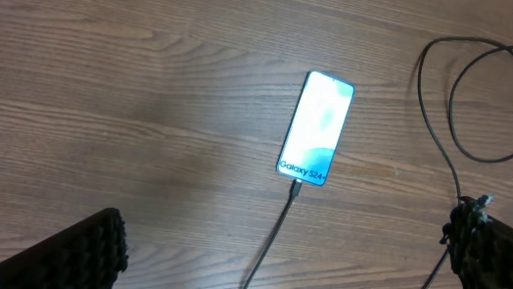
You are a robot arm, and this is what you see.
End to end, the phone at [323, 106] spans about 16 cm.
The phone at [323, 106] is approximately 7 cm in width.
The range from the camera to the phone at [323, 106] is 47 cm.
